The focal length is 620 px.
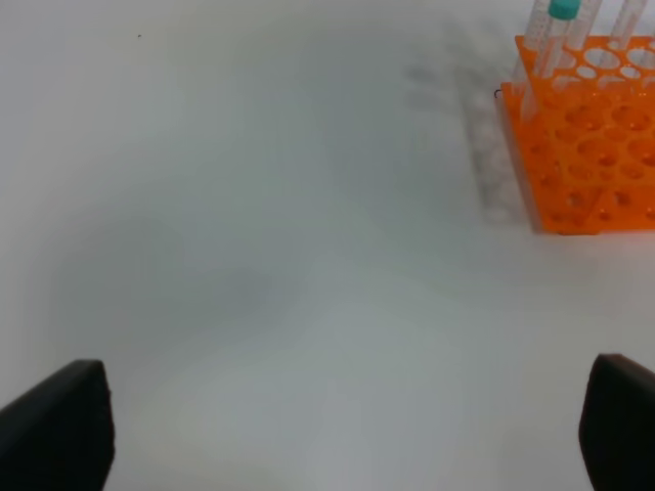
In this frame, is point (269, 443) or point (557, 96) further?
point (557, 96)

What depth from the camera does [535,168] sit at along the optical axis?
508 millimetres

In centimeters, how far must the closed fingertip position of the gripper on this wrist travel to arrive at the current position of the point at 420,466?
27.1

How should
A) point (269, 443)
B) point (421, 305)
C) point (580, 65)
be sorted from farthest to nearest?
point (580, 65)
point (421, 305)
point (269, 443)

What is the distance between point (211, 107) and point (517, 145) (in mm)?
276

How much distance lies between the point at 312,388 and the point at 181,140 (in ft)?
0.857

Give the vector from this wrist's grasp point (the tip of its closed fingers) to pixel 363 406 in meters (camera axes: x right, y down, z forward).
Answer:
(0.016, 0.070, 0.270)

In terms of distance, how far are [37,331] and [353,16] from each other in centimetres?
45.0

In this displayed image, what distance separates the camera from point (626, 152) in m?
0.469

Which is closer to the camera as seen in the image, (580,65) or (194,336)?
(194,336)

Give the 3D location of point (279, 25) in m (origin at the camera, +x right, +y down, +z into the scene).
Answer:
(-0.056, -0.235, 0.655)

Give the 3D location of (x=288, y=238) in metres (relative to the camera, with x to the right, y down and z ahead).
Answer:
(-0.035, -0.008, 0.476)

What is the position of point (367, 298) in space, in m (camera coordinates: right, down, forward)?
(0.025, 0.035, 0.445)

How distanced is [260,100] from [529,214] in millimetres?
263

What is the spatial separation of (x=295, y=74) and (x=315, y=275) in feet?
0.794

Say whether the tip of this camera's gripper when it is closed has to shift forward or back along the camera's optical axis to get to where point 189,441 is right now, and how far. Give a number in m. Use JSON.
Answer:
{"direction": "forward", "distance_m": 0.253}

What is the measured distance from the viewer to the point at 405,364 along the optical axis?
1.353 ft

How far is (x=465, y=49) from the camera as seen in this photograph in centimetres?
63.7

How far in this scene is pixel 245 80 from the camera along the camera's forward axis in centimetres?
59.7

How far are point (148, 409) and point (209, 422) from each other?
3.9 centimetres

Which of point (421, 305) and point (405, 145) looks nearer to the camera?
point (421, 305)

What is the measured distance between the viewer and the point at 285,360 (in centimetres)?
41.2

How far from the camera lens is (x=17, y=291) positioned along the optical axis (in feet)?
1.447

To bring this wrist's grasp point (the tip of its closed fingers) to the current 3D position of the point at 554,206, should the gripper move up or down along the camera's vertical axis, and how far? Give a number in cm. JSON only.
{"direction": "up", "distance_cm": 6.3}

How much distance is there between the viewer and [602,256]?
475 millimetres

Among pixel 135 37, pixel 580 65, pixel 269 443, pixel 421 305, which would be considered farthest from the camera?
pixel 135 37

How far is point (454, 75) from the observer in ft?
2.001
